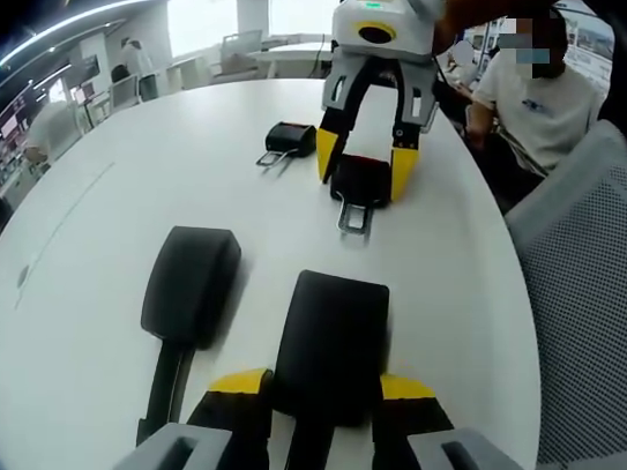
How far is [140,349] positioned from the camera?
0.117 meters

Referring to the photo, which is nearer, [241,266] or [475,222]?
[241,266]

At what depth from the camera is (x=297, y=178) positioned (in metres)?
0.235

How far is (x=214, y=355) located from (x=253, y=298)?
0.143 ft

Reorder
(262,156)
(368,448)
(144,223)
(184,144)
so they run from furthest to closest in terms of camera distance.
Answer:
(184,144) > (262,156) > (144,223) > (368,448)

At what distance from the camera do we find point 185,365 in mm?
114

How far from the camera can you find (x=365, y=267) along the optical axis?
0.165 m

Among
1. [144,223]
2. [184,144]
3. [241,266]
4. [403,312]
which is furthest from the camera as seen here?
[184,144]

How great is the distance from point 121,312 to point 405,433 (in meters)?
0.189

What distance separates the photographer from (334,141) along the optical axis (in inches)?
8.37

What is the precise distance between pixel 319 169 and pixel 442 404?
0.696 feet

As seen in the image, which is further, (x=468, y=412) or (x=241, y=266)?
(x=241, y=266)

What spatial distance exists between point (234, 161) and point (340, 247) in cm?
16.7

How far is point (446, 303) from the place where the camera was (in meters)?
0.145

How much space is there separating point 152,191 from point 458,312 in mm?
311

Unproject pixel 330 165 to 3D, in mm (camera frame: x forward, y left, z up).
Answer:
(224, -16, 65)

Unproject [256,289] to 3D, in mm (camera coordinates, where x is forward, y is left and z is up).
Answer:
(152, 36, -34)

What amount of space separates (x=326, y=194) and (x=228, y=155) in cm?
13.9

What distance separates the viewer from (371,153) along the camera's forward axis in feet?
0.906

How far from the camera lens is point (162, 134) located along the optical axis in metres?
0.351

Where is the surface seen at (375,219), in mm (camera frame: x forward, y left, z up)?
(197, -51, 13)

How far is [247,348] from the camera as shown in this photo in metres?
0.125
